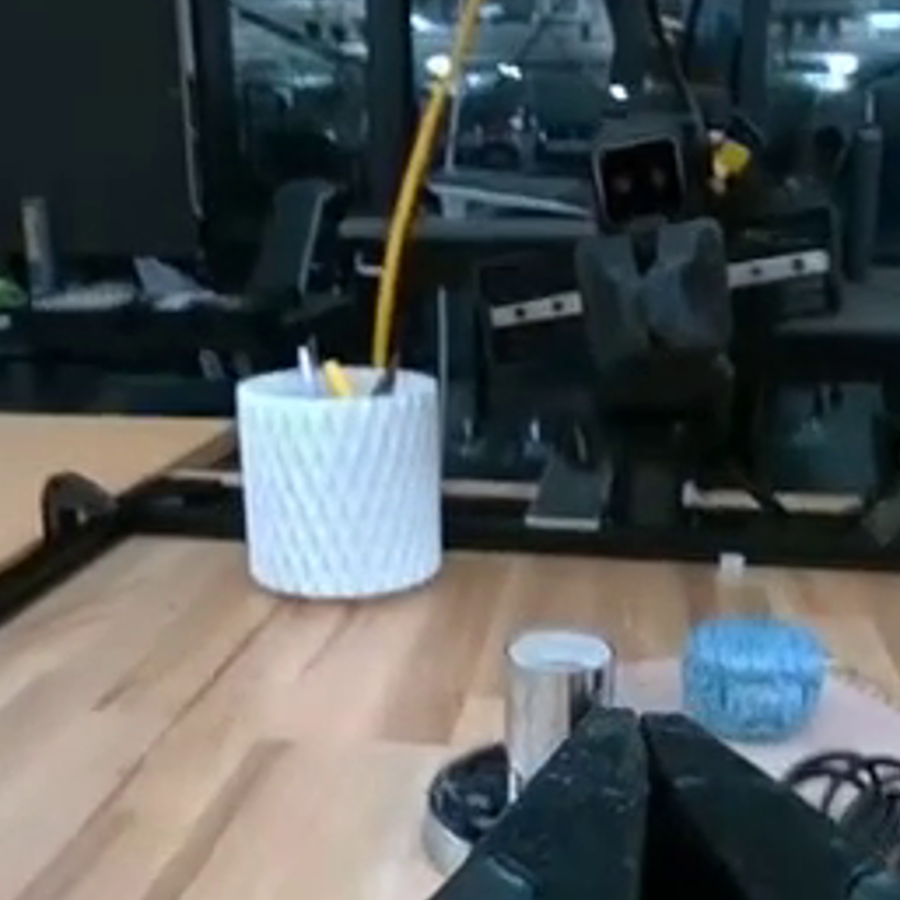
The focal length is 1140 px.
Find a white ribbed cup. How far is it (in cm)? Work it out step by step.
Location: (341, 453)
Endpoints: (339, 400), (339, 597)
Size in the image = 597 - 400 = 197 px
True size ~ 11.4 cm
Distance from the camera = focal length * true size / size in the image = 1140 * 11.4 / 197 = 66.0 cm
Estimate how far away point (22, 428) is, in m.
1.157
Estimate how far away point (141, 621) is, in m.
0.643
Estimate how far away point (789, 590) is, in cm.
69.9
